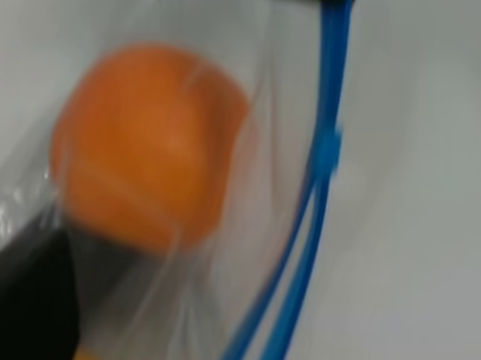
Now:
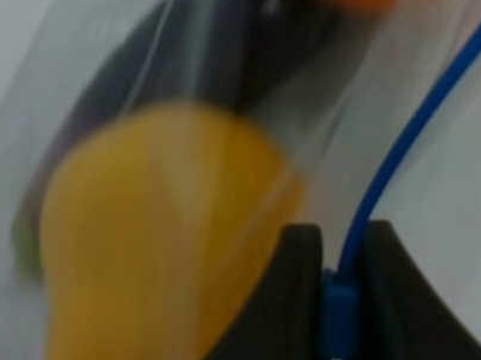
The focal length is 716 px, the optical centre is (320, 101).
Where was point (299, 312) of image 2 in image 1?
on the gripper
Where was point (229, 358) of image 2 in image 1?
on the gripper
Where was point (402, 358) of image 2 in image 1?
on the gripper
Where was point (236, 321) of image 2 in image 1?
on the gripper
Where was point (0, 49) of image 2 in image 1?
out of view
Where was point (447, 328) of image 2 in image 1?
on the gripper
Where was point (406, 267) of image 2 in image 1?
on the gripper
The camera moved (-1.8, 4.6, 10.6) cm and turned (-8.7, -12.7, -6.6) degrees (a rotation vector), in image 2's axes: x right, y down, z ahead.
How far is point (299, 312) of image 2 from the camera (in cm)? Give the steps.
Match in image 1: it moves with the camera, so can't triangulate
Depth ≈ 9.3 cm
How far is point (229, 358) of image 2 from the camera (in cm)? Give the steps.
Match in image 1: it moves with the camera, so can't triangulate
Depth ≈ 8.2 cm
